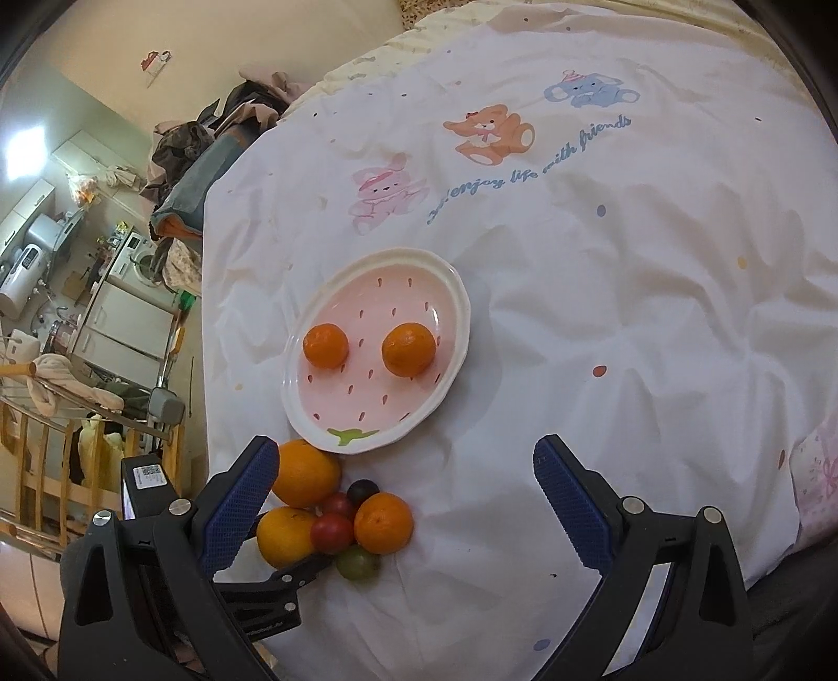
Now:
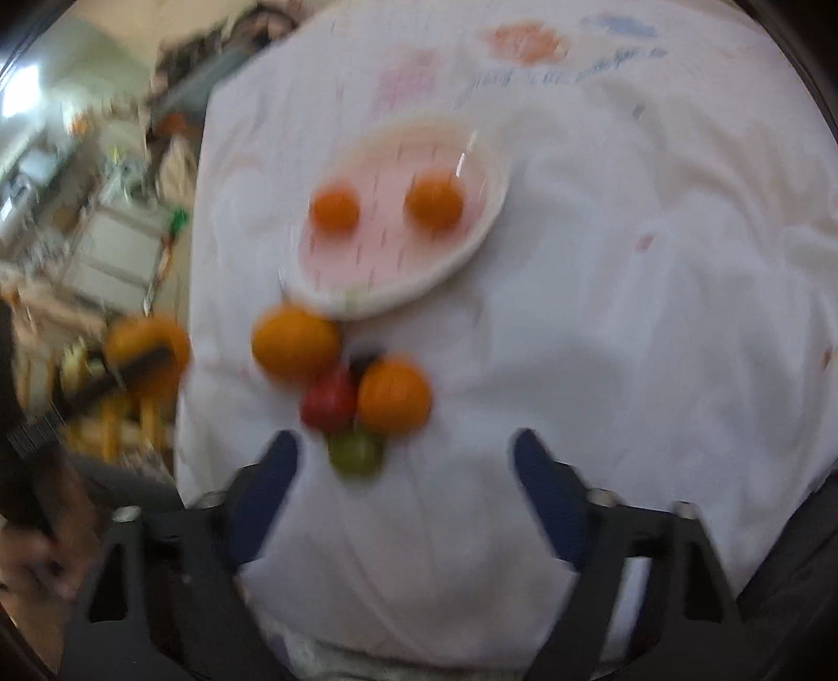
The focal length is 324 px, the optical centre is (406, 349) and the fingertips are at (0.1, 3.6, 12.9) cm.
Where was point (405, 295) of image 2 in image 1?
[389, 437]
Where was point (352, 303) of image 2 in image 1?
[346, 441]
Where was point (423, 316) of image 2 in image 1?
[406, 454]
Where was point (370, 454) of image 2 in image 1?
[368, 565]
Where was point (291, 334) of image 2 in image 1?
[297, 465]
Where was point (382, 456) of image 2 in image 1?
[378, 566]
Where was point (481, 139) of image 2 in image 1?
[449, 270]
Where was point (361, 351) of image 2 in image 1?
[356, 480]
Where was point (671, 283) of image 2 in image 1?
[619, 413]
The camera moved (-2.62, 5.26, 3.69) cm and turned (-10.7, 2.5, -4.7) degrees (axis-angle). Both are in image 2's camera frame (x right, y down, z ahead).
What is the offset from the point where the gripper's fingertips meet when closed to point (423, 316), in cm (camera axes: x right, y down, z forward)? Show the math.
Match in image 1: (406, 454)
Lens distortion: small
With the camera's turn undone = (406, 454) rotated by (10.7, -2.5, 4.7) degrees = (386, 390)
Disparity in y = 390 - 316 = 74 px
Pixels from centre = 390 - 349 = 41 px
Depth = (focal length · move down - pixels from centre · move ahead) / disparity = (324 · 5.26 - 41 · 3.69) / 74 = (1704.24 - 151.29) / 74 = 1552.95 / 74 = 21.0 cm
Right of the camera = (x - centre x) · depth / focal length = (423 - 406) · 21.0 / 324 = 1.1 cm
Down from the camera = (y - centre y) · depth / focal length = (316 - 349) · 21.0 / 324 = -2.1 cm
From the fingertips = (right, down, depth) - fingertips = (1.1, -2.1, 21.0) - (0.1, 3.6, 12.9) = (1.0, -5.7, 8.1) cm
Between the fingers? no
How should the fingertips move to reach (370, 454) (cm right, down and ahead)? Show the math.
Match in image 1: (368, 565)
Lens distortion: too large to triangulate
Depth by eye ≈ 17.3 cm
Right of the camera ≈ -2.0 cm
Down from the camera ≈ 5.9 cm
From the fingertips = (right, down, depth) - fingertips = (-2.0, 5.9, 17.3) - (0.1, 3.6, 12.9) = (-2.1, 2.3, 4.4) cm
Between the fingers? no
